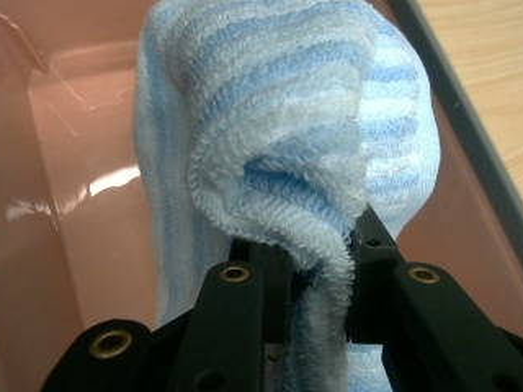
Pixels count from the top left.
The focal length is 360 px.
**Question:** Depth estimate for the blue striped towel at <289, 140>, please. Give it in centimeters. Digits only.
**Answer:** 7.9

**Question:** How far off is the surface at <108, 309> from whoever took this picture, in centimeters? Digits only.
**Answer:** 18.1

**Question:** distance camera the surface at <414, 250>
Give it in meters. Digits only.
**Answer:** 0.203

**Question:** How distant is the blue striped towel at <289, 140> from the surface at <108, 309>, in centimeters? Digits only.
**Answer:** 14.8

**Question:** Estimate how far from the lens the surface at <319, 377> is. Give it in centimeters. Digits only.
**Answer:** 8.1

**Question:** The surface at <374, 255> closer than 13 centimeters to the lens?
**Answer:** yes

